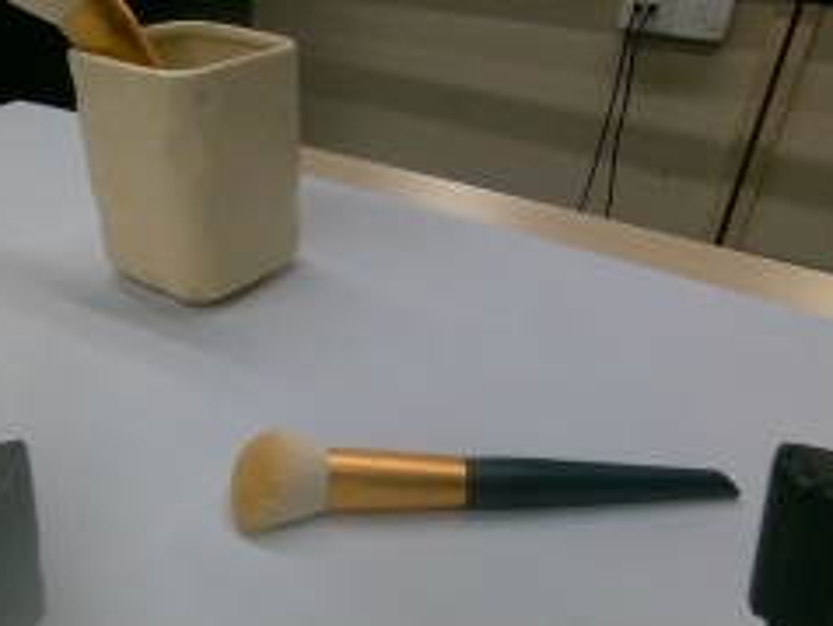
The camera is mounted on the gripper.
If the cup is tapped gently on its right side as the camera sees it, so it shifts a bit, are the gold ferrule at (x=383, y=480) and the cup further apart or closer together afterwards?
Answer: further apart
Were the gold ferrule swapped with the cup, would the gold ferrule move toward the left side of the frame?
Answer: yes
If pixels are streamed from the bottom row upward, does the cup arrive after the gold ferrule?
Answer: yes
A curtain is raised over the photo from its bottom edge. Which of the gold ferrule or the cup gets covered first?
Answer: the gold ferrule
